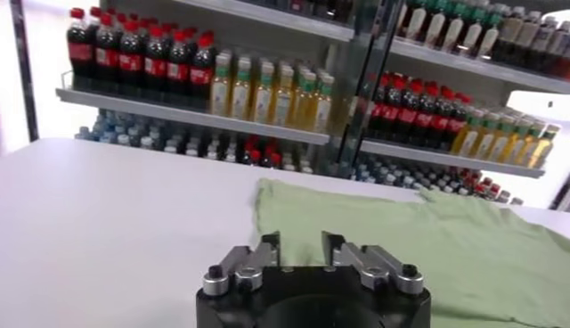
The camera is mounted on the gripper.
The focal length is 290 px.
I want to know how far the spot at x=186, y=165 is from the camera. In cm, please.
Around 46.0 cm
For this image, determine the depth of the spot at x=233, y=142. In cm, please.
Around 118.7 cm
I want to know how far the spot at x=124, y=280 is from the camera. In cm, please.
Around 25.0 cm
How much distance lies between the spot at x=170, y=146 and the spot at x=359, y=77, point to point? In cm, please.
Around 69.7 cm
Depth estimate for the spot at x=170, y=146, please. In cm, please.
Around 106.8 cm
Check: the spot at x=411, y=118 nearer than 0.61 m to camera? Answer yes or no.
No
